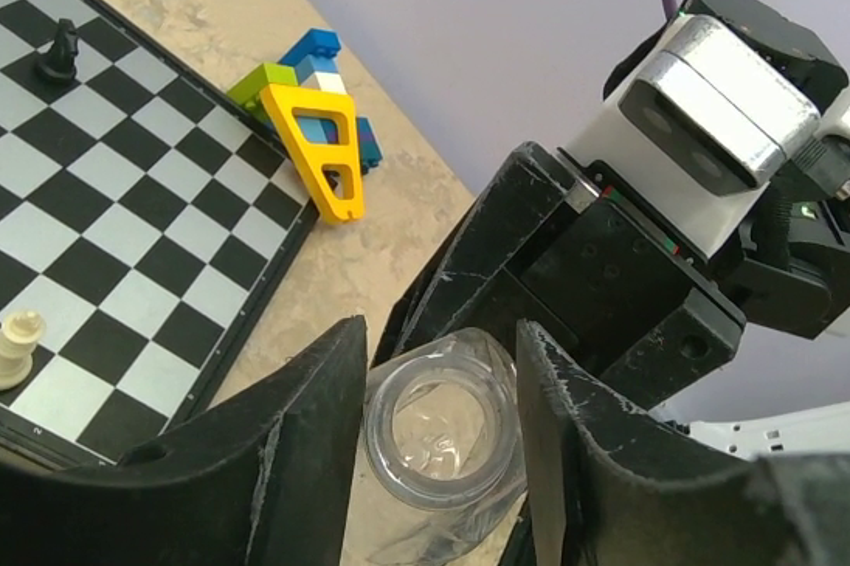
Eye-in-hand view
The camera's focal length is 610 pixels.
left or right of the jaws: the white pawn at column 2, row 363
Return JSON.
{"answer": "left"}
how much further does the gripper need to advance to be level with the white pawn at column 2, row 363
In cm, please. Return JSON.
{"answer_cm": 6.9}
